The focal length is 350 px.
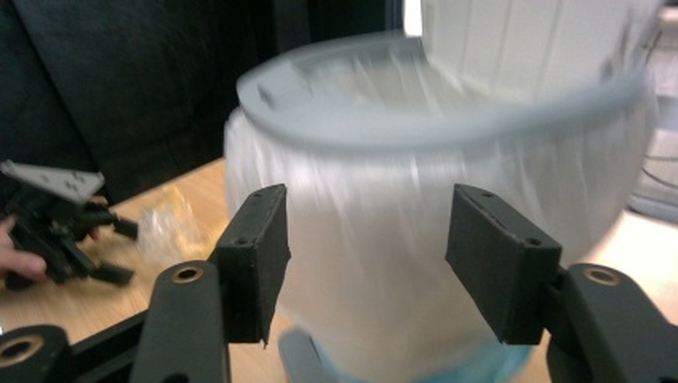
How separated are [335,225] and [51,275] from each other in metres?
0.388

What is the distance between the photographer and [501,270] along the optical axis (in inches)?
2.91

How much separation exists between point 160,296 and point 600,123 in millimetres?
161

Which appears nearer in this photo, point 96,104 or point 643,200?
point 96,104

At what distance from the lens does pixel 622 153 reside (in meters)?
0.145

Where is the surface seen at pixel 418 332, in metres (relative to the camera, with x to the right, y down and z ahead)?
(0.036, 0.064, 0.156)

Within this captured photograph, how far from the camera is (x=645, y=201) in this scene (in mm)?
1417

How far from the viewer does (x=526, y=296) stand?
7.0 cm

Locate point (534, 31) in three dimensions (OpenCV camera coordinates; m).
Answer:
(0.113, -0.092, 0.197)

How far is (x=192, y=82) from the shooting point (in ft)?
4.284

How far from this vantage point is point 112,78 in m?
1.122

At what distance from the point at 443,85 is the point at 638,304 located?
24.2cm

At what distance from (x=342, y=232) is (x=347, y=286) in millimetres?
28

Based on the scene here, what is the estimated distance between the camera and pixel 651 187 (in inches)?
58.67

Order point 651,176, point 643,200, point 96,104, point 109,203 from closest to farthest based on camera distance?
point 96,104 → point 109,203 → point 643,200 → point 651,176

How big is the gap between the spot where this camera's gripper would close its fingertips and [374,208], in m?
0.009

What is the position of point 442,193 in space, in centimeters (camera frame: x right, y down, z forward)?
(3.6, 0.1, 11.8)

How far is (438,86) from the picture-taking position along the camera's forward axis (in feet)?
0.911

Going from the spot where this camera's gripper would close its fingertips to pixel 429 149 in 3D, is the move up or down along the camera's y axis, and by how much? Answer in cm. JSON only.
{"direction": "up", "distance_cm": 2.3}

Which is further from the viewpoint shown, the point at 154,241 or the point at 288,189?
the point at 154,241

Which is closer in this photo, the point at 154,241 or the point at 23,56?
the point at 154,241

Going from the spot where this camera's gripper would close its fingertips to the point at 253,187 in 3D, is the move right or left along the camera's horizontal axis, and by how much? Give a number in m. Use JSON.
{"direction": "left", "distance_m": 0.046}

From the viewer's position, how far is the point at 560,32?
0.184m

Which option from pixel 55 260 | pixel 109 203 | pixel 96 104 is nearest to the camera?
pixel 55 260

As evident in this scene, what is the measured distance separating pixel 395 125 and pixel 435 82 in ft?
0.573

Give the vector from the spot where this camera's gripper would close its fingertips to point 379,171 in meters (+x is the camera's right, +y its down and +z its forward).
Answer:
(0.005, -0.015, 0.007)

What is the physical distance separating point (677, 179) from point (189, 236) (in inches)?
79.66
